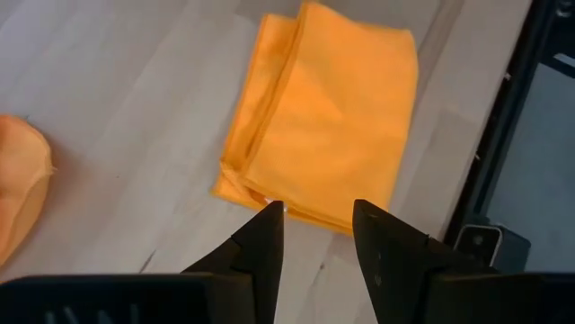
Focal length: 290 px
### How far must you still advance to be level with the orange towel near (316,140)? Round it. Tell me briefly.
Estimated 7 inches.

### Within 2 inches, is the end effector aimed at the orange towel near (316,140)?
yes

